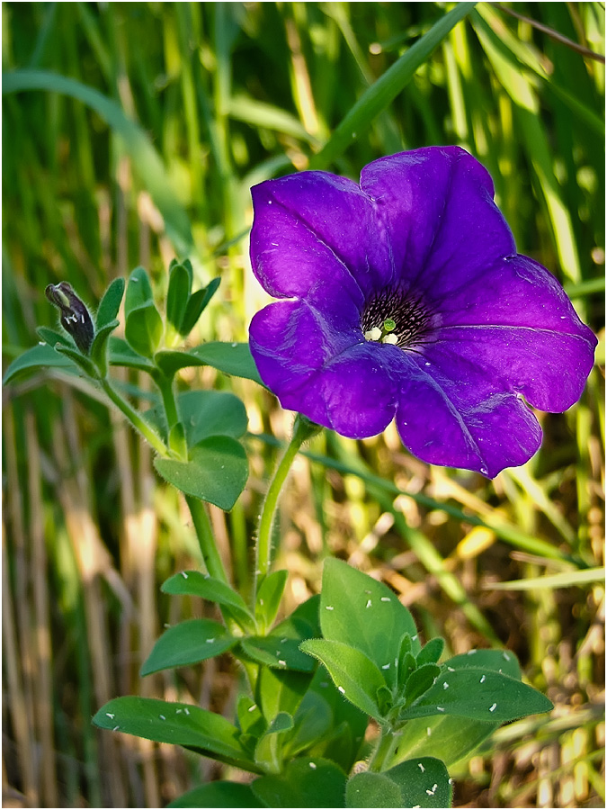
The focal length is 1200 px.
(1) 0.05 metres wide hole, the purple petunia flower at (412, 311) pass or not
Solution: no
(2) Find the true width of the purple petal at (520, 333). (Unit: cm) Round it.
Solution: 3 centimetres
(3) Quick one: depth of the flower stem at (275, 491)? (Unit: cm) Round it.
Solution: 22 centimetres
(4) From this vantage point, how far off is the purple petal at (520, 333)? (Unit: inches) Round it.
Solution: 8 inches
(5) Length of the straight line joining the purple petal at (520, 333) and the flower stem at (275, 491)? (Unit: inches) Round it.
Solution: 2 inches
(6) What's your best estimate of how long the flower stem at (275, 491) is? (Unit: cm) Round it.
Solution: 3 centimetres
